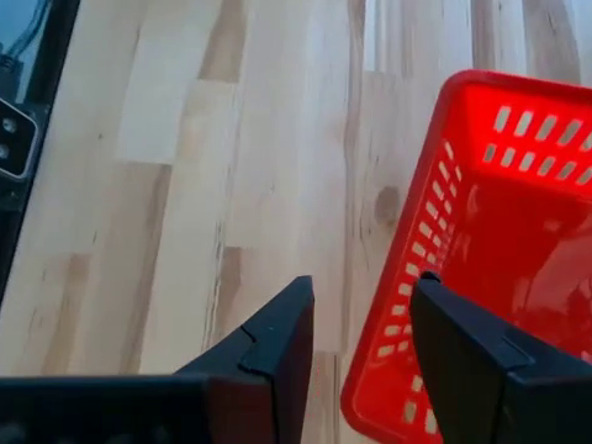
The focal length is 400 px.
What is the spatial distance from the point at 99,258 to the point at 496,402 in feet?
0.895

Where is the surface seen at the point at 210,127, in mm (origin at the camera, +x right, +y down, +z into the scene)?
(-63, -70, 301)

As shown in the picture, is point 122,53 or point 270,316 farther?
point 122,53

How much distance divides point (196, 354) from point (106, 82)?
0.213 meters

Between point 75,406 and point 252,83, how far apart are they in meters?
0.299

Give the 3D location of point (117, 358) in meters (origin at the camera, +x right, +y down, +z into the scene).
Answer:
(-0.113, 0.087, 0.262)

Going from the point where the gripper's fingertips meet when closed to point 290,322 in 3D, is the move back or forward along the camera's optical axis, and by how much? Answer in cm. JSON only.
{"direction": "back", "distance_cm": 3.2}

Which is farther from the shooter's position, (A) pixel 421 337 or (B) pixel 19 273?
(B) pixel 19 273

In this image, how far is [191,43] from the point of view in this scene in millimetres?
319

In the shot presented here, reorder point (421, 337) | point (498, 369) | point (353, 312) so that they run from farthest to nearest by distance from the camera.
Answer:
point (353, 312), point (421, 337), point (498, 369)

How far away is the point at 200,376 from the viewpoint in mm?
37

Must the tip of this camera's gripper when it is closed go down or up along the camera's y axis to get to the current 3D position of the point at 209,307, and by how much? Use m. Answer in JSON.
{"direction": "down", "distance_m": 0.038}

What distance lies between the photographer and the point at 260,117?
302 mm

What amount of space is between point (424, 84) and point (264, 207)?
6.22 inches

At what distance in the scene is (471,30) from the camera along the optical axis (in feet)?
1.041

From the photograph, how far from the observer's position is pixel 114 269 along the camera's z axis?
0.907ft

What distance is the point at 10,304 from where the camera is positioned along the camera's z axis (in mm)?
273

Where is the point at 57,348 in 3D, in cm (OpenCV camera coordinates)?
(-15.2, 8.1, 26.5)

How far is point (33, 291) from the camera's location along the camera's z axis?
10.80 inches

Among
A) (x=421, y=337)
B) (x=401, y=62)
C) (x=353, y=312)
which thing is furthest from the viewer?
(x=401, y=62)

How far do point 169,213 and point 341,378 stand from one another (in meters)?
0.161

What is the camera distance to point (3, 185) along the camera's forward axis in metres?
0.283

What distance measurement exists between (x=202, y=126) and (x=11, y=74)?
0.133 meters

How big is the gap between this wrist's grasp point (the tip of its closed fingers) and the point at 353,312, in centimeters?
16.4

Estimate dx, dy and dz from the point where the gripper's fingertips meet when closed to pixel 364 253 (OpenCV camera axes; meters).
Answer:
(0.029, 0.003, 0.166)

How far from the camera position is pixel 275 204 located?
0.285m
